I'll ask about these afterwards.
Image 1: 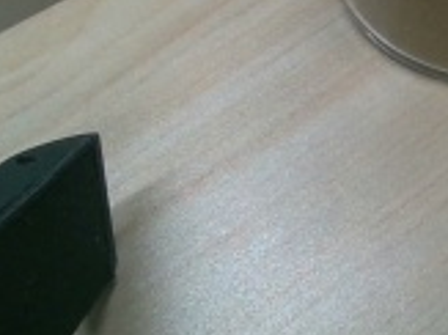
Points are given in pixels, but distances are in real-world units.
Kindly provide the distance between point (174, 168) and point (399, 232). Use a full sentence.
Measured in 3D, the distance from point (174, 168) to point (399, 232) is 0.040 m.
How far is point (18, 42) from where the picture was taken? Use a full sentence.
From where the picture was taken, point (18, 42) is about 0.123 m away.
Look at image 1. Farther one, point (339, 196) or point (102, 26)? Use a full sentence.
Of point (339, 196) and point (102, 26), the one sitting further away is point (102, 26).
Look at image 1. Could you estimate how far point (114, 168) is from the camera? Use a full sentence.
Point (114, 168) is at a depth of 0.109 m.
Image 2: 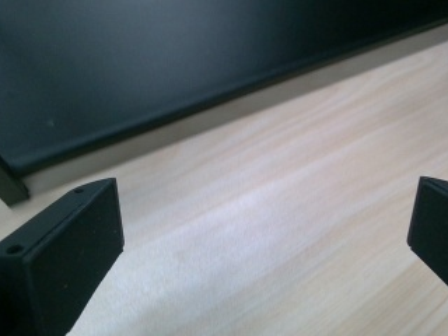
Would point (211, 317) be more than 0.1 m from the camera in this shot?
Yep.
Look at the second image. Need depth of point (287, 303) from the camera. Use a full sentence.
Point (287, 303) lies at roughly 0.146 m from the camera.
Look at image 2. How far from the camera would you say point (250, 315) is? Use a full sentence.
The depth of point (250, 315) is 0.141 m.
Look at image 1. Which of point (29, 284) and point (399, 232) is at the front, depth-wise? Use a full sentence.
When point (29, 284) and point (399, 232) are compared by distance to the camera, the closer is point (29, 284).
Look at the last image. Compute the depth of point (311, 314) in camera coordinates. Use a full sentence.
The distance from the camera to point (311, 314) comes out to 0.144 m.
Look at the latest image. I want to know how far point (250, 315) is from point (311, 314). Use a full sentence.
The Euclidean distance from point (250, 315) to point (311, 314) measures 0.030 m.
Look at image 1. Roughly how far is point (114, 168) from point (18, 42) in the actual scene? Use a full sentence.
The Euclidean distance from point (114, 168) to point (18, 42) measures 0.035 m.
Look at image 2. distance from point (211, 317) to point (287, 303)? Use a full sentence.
The 3D distance between point (211, 317) and point (287, 303) comes to 0.037 m.
